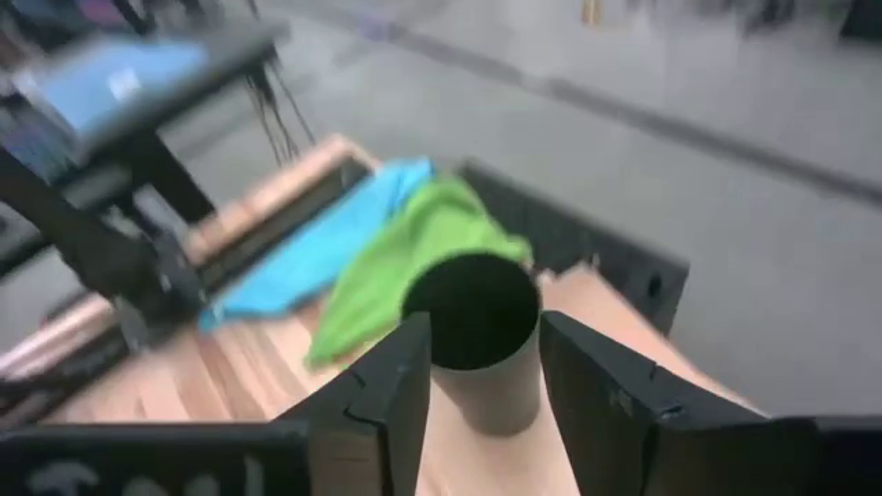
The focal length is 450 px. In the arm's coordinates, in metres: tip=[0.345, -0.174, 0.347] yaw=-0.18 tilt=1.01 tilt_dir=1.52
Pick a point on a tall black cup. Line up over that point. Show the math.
Tall black cup: at (476, 291)
Spot straight below the gripper: below the image
Gap right in the image: about -0.018 m
Gap up in the image: about 0.095 m
Image right, in the arm's axes = (cos(yaw), sin(yaw)) = (cos(-0.18), sin(-0.18)) = (0.984, -0.179)
Image up, in the arm's axes = (-sin(yaw), cos(yaw)) = (0.179, 0.984)
Move = gap right * image right + gap up * image up = -0.018 * (0.984, -0.179) + 0.095 * (0.179, 0.984) = (-0.001, 0.097) m
Target = tip + move = (0.345, -0.174) + (-0.001, 0.097) = (0.344, -0.077) m
Distance to move = sqrt((-0.001)^2 + 0.097^2) = 0.097 m
Already lined up (within 0.02 m)? 0.097 >= 0.02, so no
